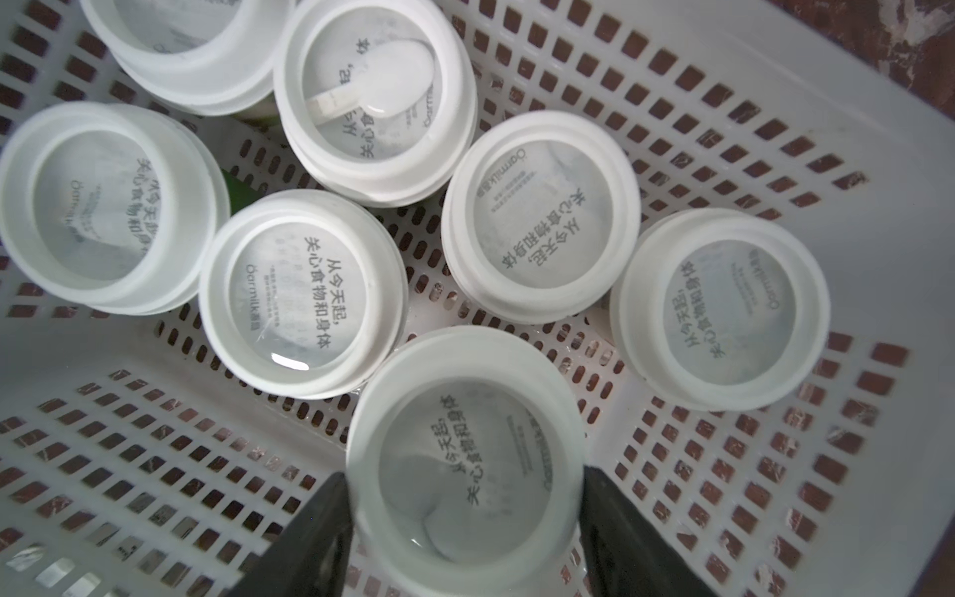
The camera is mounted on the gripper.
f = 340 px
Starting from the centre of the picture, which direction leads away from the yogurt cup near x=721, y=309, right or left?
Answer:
left
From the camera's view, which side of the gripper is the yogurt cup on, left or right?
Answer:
right
